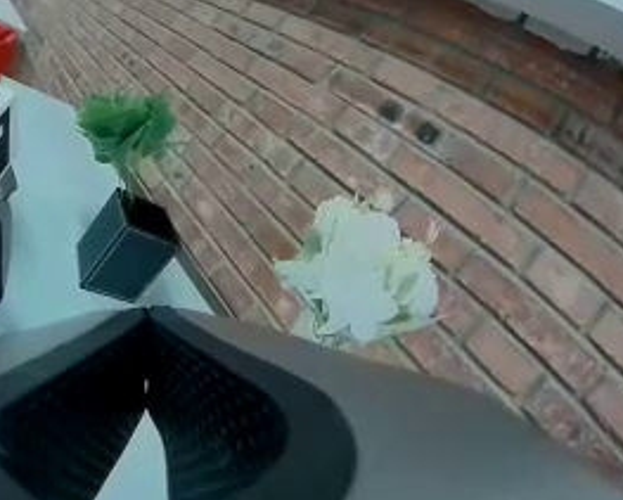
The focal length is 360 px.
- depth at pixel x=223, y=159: 28.0in
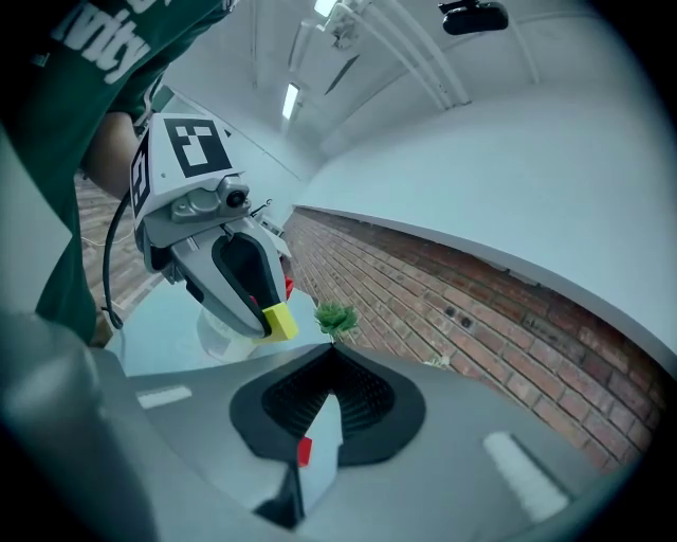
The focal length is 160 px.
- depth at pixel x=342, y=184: 69.9in
